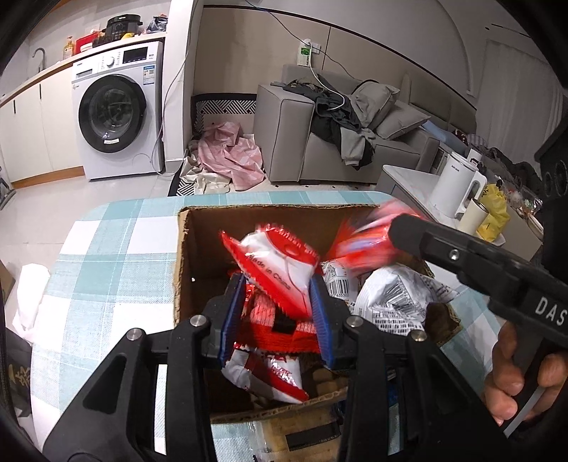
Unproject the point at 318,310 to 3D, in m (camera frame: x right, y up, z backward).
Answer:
(0.019, -0.040, -0.094)

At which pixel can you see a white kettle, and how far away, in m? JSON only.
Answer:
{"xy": [458, 185], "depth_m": 0.744}

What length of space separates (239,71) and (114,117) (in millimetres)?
1311

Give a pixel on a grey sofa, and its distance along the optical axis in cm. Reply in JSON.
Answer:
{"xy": [320, 142], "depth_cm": 141.2}

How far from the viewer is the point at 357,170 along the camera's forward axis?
166.0 centimetres

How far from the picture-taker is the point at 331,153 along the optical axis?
1.493 m

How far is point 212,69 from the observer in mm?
1741

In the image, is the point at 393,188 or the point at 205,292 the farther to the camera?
the point at 393,188

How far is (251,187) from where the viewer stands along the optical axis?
147.2 centimetres

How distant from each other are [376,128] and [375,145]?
1.360ft

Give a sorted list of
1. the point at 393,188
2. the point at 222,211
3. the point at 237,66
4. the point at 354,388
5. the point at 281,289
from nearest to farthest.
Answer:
the point at 354,388
the point at 281,289
the point at 222,211
the point at 393,188
the point at 237,66

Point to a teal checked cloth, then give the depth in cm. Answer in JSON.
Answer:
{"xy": [107, 256], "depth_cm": 27.1}

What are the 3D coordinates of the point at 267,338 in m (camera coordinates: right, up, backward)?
(-0.007, -0.072, -0.124)

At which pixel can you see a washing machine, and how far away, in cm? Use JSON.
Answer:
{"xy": [117, 114], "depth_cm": 123.5}

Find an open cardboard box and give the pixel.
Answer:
[183, 256]

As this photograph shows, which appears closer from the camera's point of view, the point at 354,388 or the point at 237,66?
the point at 354,388

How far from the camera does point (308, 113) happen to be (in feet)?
4.055

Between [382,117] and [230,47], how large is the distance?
168.3 centimetres

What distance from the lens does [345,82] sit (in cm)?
201.8

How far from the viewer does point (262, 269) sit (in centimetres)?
12.1

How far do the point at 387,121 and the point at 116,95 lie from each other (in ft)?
7.961

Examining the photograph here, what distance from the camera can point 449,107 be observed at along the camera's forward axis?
7.786ft
